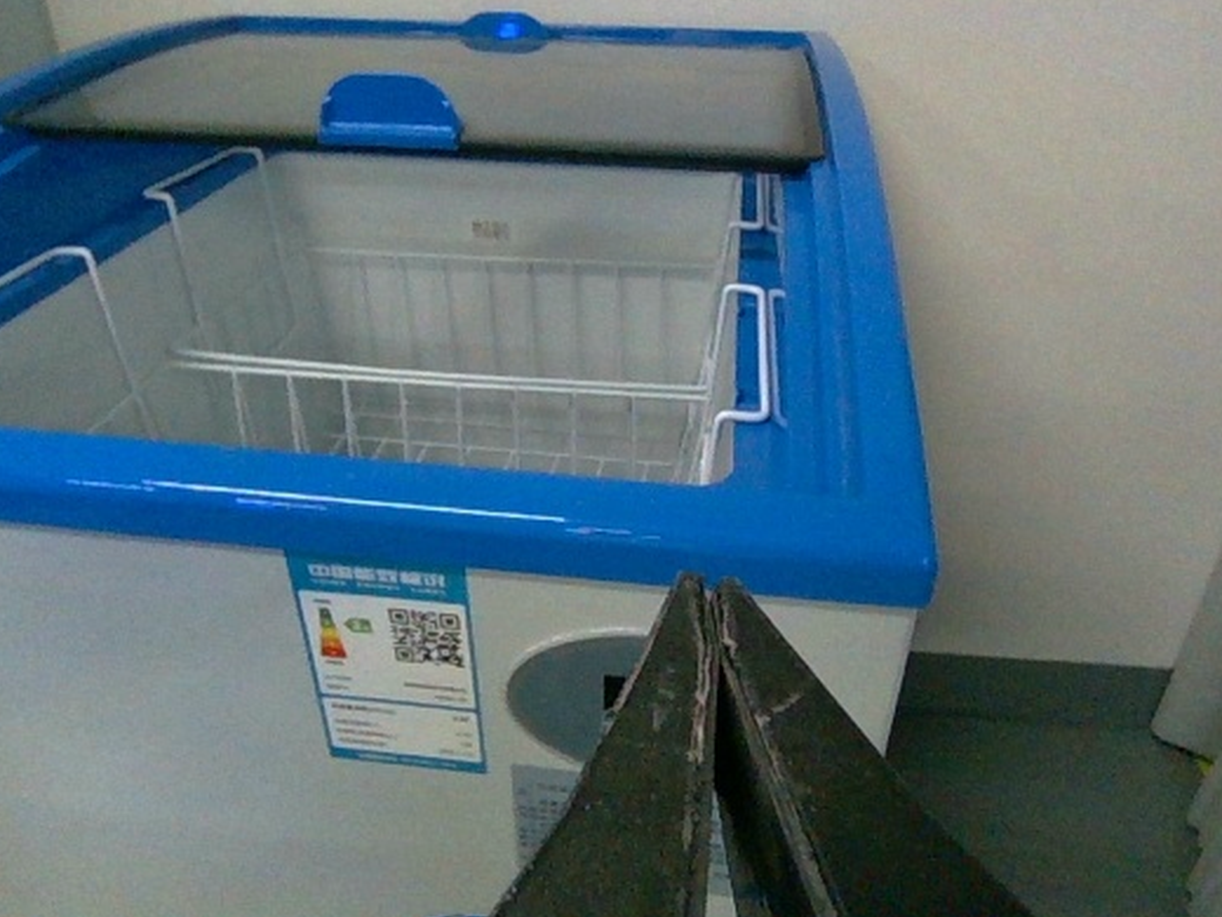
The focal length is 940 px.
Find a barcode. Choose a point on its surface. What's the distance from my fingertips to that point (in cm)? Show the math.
Where the fingertips would meet: pixel (696, 609), depth: about 10.0 cm
Barcode: pixel (426, 636), depth: about 34.9 cm
Forward = object depth - fingertip depth = 34.9 - 10.0 = 24.9 cm
Right of the fingertips: about -8.1 cm
Down from the fingertips: about 6.6 cm
Distance = sqrt(forward^2 + right^2 + down^2) = sqrt(24.9^2 + (-8.1)^2 + 6.6^2) = 27.0 cm
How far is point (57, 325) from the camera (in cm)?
56.6
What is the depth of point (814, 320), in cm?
42.1
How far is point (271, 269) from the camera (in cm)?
83.3
